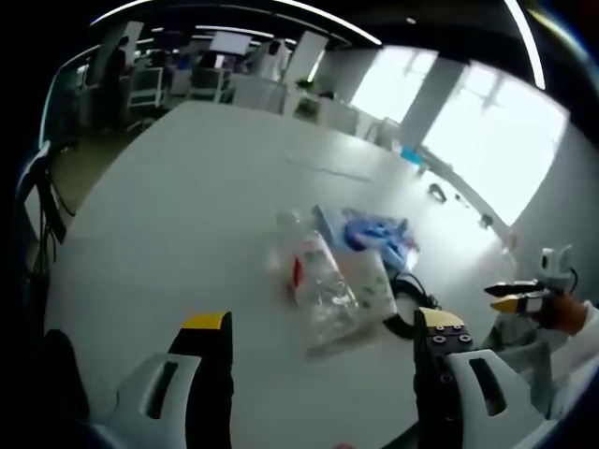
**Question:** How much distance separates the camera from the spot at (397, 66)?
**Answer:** Estimated at 2616 mm.

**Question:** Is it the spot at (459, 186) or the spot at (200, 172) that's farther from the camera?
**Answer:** The spot at (459, 186) is further away.

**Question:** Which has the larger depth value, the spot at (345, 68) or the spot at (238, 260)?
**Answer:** The spot at (345, 68) lies farther out.

